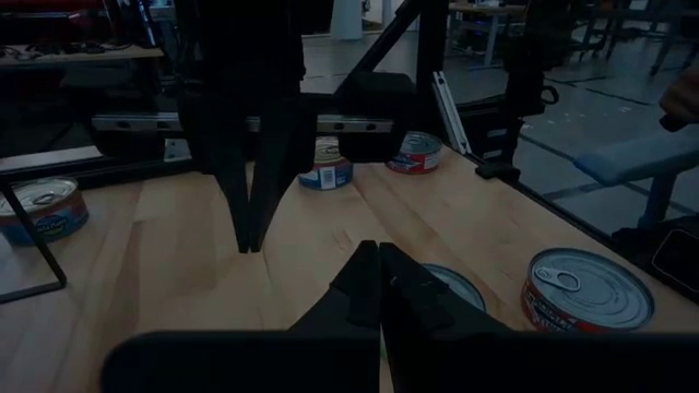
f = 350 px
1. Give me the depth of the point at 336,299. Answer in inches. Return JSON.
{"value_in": 2.7}
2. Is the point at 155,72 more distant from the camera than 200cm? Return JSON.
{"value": true}
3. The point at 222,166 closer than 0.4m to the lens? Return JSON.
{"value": true}
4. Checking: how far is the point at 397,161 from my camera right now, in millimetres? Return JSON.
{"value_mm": 518}
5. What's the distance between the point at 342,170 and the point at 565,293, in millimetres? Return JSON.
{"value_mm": 295}
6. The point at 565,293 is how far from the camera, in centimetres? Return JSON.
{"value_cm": 27.4}
